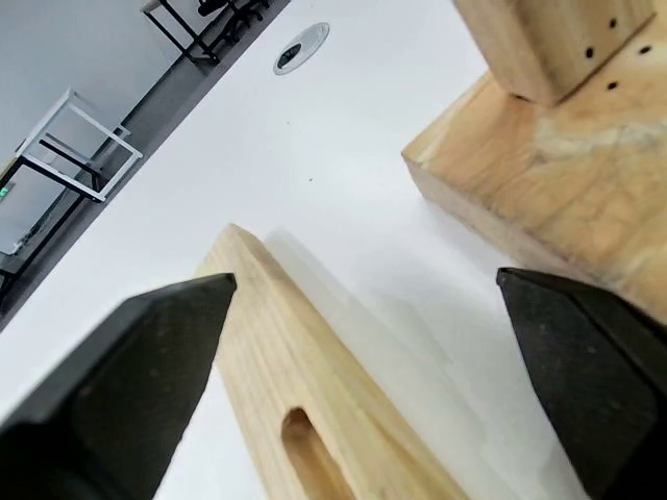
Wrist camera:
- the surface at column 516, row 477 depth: 0.087 metres.
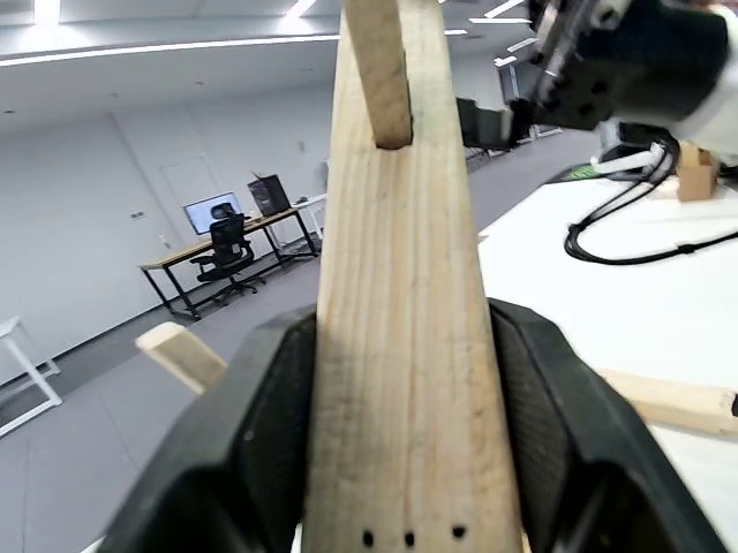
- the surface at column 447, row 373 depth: 0.073 metres.
